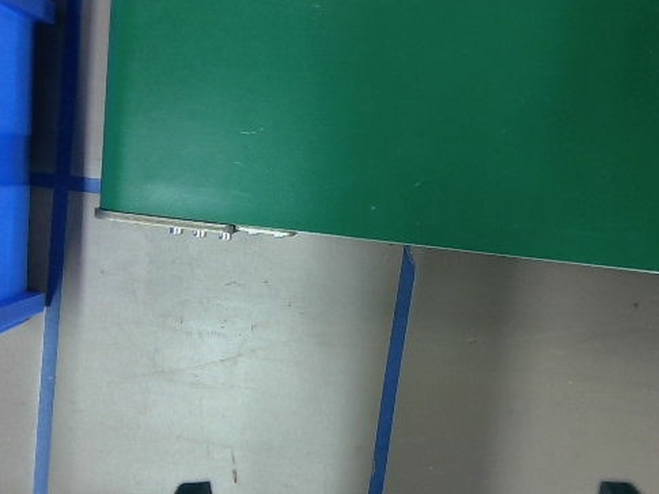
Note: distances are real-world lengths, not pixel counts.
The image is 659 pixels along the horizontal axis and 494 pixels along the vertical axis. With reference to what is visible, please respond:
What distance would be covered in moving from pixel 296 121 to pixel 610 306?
25.0 cm

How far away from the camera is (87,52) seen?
424mm

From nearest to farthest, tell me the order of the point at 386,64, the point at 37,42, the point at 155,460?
the point at 386,64, the point at 37,42, the point at 155,460

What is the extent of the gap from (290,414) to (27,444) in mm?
188

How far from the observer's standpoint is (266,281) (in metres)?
0.435

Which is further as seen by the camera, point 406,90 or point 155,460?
point 155,460

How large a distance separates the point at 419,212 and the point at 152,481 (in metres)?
0.276

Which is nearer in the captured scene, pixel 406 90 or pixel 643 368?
pixel 406 90

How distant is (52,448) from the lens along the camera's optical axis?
45.5cm

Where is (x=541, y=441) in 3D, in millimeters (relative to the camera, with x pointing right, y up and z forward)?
(151, -139, 438)

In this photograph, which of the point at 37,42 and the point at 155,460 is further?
the point at 155,460

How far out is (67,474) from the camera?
1.496 feet

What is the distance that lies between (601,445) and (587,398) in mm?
37

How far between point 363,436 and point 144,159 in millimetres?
238

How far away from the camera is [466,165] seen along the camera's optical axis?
35.2 cm

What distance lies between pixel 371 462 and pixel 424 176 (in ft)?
0.706

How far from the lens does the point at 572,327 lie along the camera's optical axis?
42.9cm

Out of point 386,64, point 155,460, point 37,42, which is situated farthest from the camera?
point 155,460

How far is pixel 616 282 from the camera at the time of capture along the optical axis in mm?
424

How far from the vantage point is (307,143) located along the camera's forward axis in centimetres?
35.5

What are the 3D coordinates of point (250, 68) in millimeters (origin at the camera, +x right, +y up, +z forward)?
(-43, 98, 353)

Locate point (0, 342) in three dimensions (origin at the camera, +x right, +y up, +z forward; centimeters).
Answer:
(-22.8, -6.6, 44.7)

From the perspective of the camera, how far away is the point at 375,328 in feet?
1.426
